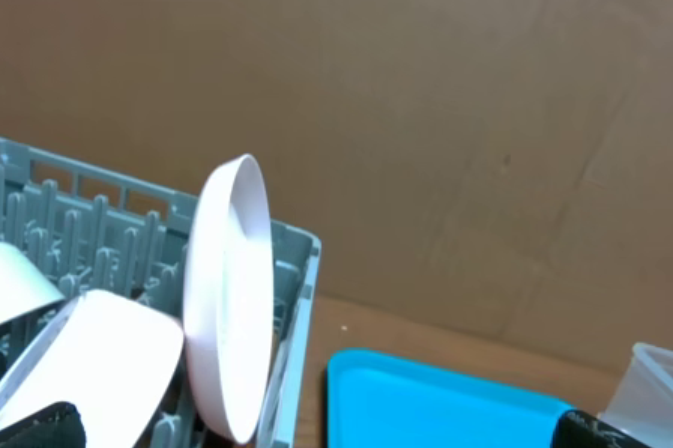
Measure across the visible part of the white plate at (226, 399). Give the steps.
Real size ~ 15.4 cm
Edges: (228, 163), (228, 438)
Size in the image = 438 - 163 = 275 px
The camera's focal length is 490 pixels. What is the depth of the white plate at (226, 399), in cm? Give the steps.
Distance from the camera = focal length * real size / size in the image = 490 * 15.4 / 275 = 27.4 cm
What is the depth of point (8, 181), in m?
0.523
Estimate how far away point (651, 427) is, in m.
0.460
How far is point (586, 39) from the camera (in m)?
0.538
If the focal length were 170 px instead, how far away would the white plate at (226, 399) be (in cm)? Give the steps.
Distance from the camera = focal length * real size / size in the image = 170 * 15.4 / 275 = 9.5 cm
